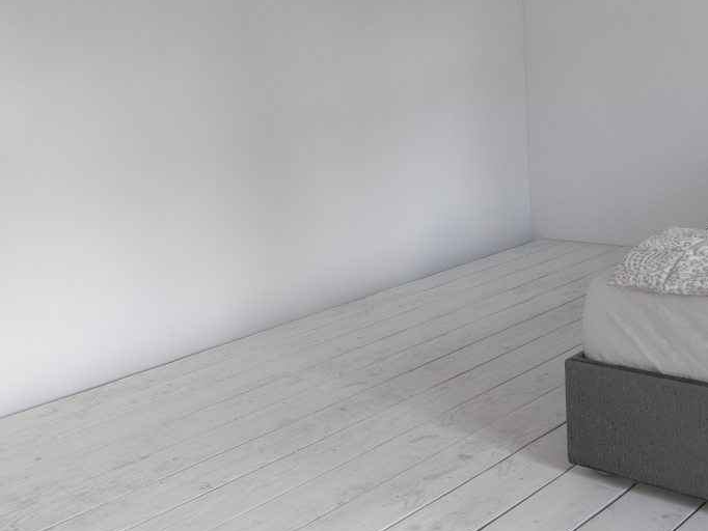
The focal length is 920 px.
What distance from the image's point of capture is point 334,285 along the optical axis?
4268 mm

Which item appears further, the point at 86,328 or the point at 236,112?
the point at 236,112

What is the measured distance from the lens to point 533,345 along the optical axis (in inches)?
135

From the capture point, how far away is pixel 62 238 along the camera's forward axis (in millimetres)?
3272

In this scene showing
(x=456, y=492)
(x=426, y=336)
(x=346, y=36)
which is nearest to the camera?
(x=456, y=492)

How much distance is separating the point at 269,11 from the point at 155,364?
5.00 ft

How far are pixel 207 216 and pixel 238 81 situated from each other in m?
0.57

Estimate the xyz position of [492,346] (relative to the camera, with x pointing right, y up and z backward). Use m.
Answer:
(0.52, -0.31, -3.45)

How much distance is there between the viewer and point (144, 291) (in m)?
3.54

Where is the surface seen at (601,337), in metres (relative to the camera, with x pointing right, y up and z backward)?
(0.60, -0.18, -2.24)

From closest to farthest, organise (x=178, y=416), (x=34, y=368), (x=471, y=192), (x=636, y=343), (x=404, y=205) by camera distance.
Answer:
(x=636, y=343) < (x=178, y=416) < (x=34, y=368) < (x=404, y=205) < (x=471, y=192)

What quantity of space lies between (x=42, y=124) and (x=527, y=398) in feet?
6.18

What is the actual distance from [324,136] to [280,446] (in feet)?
5.96

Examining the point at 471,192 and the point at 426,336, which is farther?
the point at 471,192

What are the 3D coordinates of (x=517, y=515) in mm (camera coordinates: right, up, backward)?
(389, -597, -2192)

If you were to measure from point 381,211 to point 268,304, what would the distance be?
0.80m

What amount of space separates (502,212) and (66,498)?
10.7 ft

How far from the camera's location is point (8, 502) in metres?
2.47

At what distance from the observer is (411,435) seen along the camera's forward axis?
8.88ft

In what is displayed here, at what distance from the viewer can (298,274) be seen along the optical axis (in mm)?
4097

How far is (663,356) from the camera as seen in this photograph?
2.12 metres

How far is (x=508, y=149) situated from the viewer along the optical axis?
16.8ft
